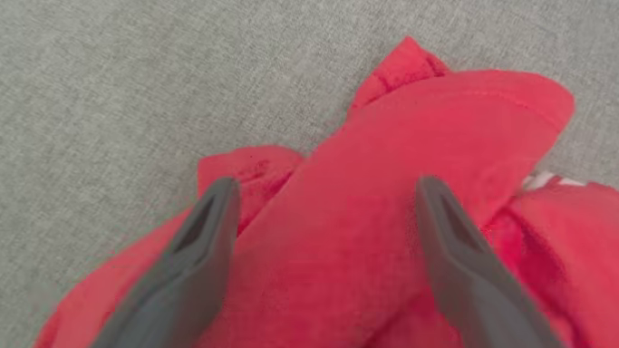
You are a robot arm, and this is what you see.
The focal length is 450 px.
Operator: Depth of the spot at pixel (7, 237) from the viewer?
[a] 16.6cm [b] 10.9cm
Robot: [a]
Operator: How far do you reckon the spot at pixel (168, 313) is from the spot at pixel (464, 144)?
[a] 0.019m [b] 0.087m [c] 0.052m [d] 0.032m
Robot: [b]
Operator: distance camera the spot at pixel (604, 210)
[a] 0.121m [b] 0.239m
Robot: [a]
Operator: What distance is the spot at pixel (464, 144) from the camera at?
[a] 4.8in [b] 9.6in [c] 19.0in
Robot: [a]
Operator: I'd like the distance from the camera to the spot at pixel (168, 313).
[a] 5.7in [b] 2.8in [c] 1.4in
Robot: [b]
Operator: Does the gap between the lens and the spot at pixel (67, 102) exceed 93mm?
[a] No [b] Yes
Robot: [b]
